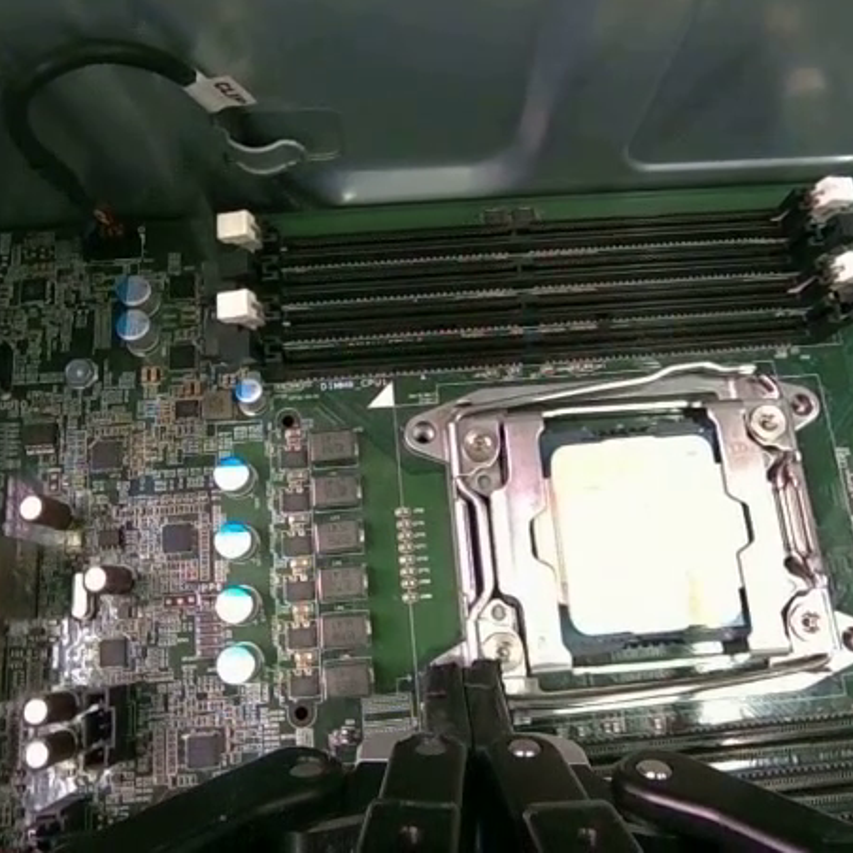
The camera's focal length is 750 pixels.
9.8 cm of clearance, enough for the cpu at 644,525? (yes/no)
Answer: yes
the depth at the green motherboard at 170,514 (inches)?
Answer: 6.8 in
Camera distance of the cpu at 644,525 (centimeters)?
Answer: 16.8 cm
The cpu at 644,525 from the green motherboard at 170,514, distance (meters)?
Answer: 0.108 m
